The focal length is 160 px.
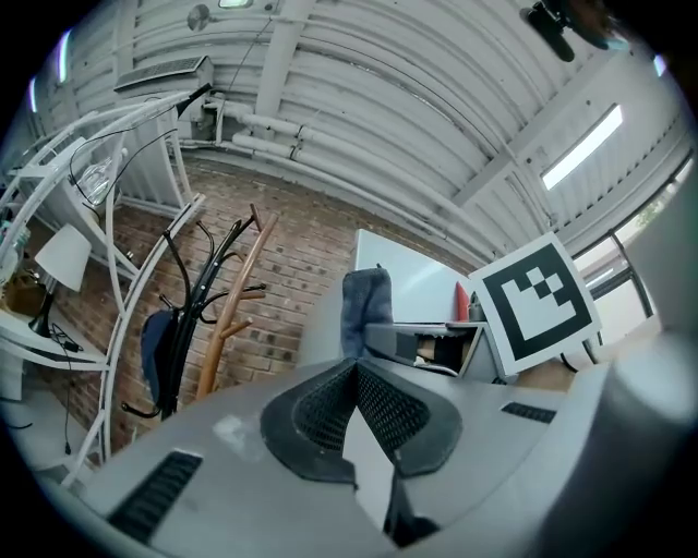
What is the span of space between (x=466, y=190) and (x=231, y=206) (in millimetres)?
1997

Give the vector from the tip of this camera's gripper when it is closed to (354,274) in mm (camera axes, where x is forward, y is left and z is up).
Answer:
(79, 6, 58)

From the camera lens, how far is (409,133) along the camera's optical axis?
1066mm

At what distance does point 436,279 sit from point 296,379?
0.32 meters

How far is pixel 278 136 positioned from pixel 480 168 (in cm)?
180.9

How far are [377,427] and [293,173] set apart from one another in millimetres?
1565

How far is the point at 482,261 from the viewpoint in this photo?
1745 mm

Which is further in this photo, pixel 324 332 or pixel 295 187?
pixel 295 187

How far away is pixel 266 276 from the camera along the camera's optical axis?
2.592 ft

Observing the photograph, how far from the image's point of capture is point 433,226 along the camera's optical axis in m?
1.46

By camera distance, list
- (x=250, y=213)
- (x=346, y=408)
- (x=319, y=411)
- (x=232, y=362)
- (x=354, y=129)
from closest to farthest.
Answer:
(x=319, y=411) → (x=346, y=408) → (x=232, y=362) → (x=250, y=213) → (x=354, y=129)

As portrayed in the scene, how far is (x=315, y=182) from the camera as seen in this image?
1250mm

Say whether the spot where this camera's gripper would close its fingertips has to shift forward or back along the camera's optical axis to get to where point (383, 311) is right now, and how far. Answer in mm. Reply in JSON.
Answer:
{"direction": "forward", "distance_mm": 75}

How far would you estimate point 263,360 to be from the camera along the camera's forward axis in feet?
2.04

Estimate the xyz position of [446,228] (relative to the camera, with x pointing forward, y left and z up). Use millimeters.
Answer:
(1408, -877, 471)

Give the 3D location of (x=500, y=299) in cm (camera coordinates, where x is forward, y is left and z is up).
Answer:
(7.5, -8.2, -1.2)

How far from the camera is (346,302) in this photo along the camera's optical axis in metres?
0.19

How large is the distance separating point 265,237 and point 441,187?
1.72 metres

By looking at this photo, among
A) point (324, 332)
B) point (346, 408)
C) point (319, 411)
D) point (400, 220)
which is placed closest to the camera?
point (319, 411)

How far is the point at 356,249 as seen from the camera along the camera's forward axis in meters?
0.27

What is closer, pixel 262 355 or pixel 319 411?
pixel 319 411

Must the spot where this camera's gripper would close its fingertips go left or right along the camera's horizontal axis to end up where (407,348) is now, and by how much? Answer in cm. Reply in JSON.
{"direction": "right", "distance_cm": 3.5}

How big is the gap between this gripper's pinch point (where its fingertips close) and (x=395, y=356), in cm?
3.8

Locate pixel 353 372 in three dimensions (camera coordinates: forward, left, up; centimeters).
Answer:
(9.5, 0.0, -5.9)

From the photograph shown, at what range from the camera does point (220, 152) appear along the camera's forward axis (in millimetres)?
984

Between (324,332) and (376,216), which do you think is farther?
(376,216)

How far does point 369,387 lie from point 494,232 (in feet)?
8.56
